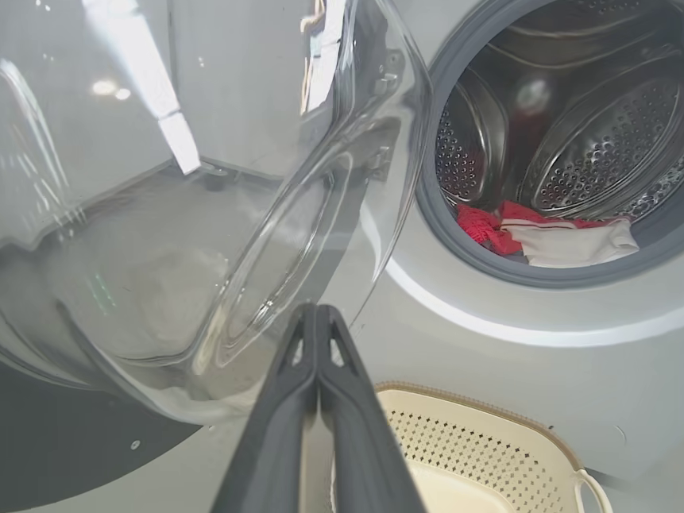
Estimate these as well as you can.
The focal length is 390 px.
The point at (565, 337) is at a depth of 16.9 in.
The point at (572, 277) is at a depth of 15.9 in.
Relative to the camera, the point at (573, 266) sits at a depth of 16.4 in.
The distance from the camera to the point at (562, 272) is 16.0 in.
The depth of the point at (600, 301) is 16.1 in.
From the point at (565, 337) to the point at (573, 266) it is 3.0 in.
